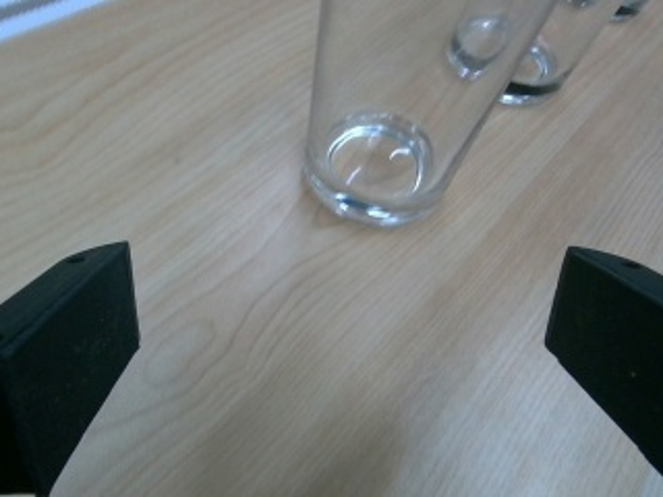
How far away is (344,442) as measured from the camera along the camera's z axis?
0.130 meters

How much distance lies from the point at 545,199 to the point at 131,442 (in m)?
0.178

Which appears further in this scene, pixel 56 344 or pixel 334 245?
pixel 334 245

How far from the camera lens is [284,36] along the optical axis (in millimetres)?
231

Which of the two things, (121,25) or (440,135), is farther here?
(121,25)

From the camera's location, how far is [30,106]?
0.593ft

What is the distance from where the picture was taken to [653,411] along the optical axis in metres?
0.075

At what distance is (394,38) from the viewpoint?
0.366 ft

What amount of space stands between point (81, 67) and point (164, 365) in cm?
15.0

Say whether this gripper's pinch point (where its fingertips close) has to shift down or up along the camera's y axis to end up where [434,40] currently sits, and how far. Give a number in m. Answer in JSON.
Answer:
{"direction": "up", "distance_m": 0.058}

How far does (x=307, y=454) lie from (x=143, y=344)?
5.9 cm

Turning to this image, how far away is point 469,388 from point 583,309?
0.065 m

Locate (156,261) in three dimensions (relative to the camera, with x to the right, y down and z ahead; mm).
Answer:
(-60, 5, 151)

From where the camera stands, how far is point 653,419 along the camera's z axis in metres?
0.076

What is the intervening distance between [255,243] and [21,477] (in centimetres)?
10.8

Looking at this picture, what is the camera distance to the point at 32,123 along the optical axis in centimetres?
17.6

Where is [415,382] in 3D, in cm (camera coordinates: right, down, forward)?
(2.6, 4.2, 14.3)

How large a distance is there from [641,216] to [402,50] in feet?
0.471

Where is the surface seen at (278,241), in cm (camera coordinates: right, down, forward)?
(-1.9, -0.3, 16.3)

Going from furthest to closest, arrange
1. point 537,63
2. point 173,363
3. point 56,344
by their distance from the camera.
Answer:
point 537,63 → point 173,363 → point 56,344

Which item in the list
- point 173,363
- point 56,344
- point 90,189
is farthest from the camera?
point 90,189

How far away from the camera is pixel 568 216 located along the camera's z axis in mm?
191

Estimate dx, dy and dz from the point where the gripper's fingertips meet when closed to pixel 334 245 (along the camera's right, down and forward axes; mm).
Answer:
(-1, -9, 52)

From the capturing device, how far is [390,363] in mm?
145

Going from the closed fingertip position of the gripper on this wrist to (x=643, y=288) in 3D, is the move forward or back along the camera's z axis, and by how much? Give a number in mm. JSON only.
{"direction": "back", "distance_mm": 37}

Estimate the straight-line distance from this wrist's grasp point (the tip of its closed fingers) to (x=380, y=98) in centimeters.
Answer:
5.3
